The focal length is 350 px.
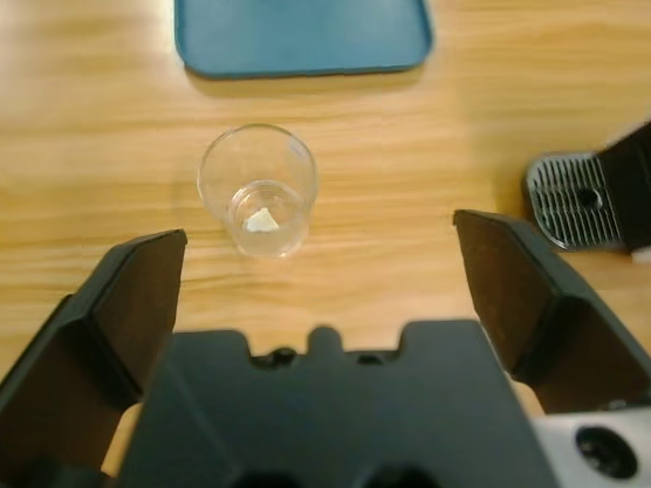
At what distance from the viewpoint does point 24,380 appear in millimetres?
57

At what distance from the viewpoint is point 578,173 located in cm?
30.1

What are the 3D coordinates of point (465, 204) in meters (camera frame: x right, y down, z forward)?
(0.122, -0.035, 0.310)

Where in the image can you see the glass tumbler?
(258,191)

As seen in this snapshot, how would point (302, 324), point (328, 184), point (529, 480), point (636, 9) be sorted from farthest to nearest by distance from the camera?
point (636, 9)
point (328, 184)
point (302, 324)
point (529, 480)

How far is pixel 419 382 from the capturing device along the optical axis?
0.163ft

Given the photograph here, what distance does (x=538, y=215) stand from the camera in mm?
287

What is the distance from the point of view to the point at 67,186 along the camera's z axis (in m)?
0.276

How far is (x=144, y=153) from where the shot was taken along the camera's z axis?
11.44 inches

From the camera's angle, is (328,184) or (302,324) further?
(328,184)

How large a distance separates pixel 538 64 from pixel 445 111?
0.117 m

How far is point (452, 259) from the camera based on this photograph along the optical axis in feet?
0.970

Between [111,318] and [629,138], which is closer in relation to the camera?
[111,318]

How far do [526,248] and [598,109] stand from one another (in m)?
0.370

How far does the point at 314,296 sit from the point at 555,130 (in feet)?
0.915

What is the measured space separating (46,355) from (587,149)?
16.57 inches

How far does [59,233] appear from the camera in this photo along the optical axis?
0.266 meters

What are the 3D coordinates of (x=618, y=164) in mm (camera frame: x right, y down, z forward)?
(238, -65, 289)
